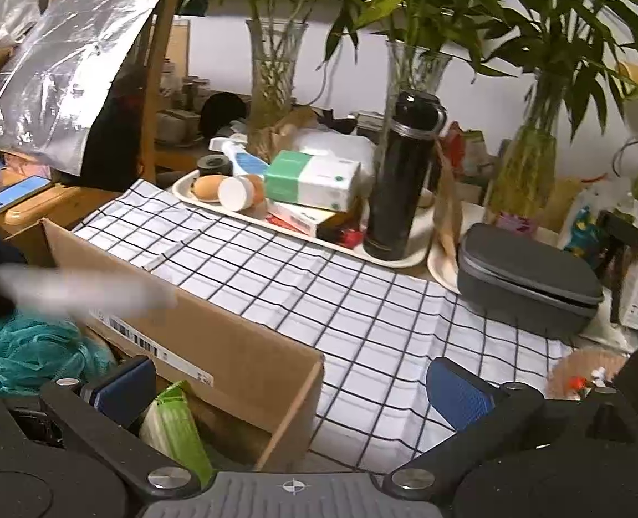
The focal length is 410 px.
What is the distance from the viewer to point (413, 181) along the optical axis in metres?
0.542

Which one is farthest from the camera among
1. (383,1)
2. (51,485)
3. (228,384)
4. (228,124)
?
(228,124)

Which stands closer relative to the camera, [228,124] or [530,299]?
[530,299]

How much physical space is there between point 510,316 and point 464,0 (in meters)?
0.483

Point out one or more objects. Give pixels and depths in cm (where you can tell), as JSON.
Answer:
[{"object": "teal mesh pouf", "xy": [21, 350]}, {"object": "green-and-white soft pack", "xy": [174, 422], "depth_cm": 24.5}, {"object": "checkered cloth", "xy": [327, 285], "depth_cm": 54.6}, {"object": "grey case", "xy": [526, 278], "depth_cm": 46.9}, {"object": "brown cardboard box", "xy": [243, 363], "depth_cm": 24.6}, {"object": "black flask", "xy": [402, 174], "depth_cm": 53.8}]

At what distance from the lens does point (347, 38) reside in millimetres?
1137

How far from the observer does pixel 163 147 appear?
1068mm

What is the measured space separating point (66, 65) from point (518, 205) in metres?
0.942

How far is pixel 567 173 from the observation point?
3.317 feet

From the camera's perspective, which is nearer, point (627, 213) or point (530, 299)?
point (530, 299)

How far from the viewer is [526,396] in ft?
0.275

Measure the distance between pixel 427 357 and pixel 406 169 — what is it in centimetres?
24.2

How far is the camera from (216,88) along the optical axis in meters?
1.358

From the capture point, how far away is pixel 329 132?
78.3 centimetres

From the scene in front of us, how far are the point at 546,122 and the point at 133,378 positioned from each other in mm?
680

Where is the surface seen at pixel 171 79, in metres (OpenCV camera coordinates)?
(-0.494, -0.613, 1.263)

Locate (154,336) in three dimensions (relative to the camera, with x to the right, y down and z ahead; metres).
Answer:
(-0.114, 0.054, 0.271)

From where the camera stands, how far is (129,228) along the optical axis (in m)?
0.591
